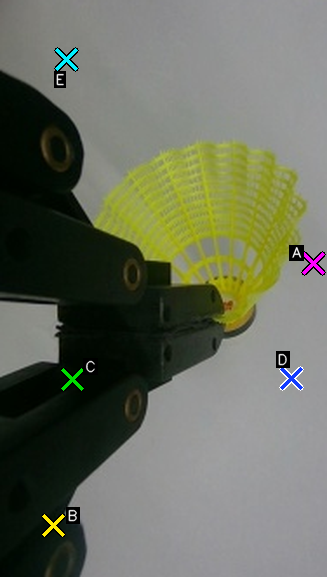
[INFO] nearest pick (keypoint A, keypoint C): keypoint C
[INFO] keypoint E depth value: 19.0 cm
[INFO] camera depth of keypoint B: 6.1 cm
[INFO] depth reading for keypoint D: 22.0 cm
